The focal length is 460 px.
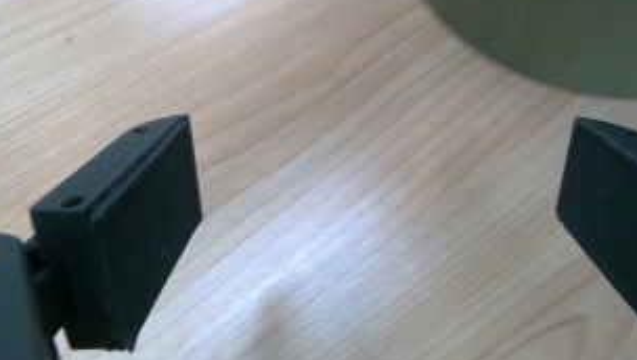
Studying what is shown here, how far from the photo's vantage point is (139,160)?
3.28 inches

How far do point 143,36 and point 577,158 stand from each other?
0.178 metres

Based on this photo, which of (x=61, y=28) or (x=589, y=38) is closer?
(x=589, y=38)

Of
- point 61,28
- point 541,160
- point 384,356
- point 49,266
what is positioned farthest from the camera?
point 61,28

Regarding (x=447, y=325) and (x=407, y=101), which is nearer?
(x=447, y=325)

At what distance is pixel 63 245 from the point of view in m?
0.070

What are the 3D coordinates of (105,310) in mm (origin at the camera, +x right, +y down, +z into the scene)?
(-33, 20, 74)

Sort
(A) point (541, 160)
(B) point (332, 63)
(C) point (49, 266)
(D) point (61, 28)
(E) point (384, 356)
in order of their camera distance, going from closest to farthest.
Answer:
(C) point (49, 266), (E) point (384, 356), (A) point (541, 160), (B) point (332, 63), (D) point (61, 28)

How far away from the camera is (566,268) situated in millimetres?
140

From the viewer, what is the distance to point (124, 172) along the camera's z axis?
0.259 ft

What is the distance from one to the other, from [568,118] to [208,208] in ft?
0.448

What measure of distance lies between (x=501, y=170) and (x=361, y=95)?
60mm

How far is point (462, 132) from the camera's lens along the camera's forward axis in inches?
6.49

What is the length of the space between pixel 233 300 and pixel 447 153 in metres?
0.088

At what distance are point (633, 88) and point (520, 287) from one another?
0.295 ft

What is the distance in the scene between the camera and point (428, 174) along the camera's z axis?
0.158 metres

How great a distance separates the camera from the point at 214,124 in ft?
0.575

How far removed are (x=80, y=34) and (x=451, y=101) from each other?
0.530ft

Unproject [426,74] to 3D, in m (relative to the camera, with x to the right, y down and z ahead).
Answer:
(0.044, -0.043, 0.179)

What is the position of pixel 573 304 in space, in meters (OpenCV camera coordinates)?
(0.078, 0.038, 0.135)

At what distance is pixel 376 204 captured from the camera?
0.508 feet

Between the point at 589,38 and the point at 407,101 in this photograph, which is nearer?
the point at 589,38

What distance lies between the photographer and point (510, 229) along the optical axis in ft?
0.482
